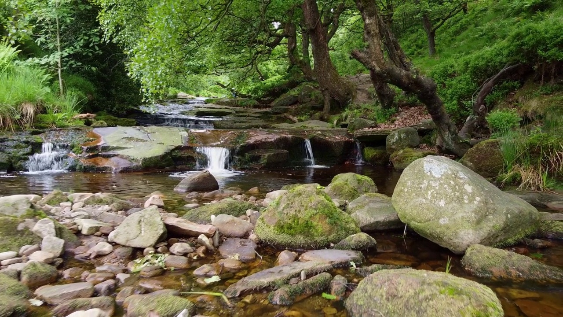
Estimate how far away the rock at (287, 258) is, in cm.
298.0
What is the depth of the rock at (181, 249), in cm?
307.0
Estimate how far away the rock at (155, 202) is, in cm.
471.1
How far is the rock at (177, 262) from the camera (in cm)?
285.5
